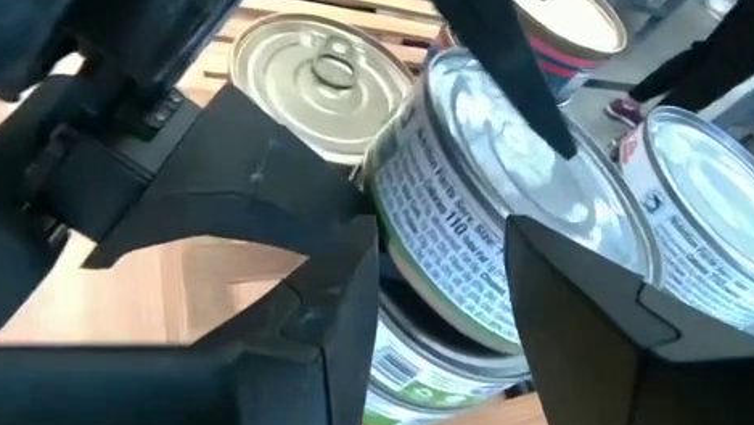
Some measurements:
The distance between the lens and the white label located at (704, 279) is eighteen centimetres.
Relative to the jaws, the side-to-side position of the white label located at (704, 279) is ten centimetres right.
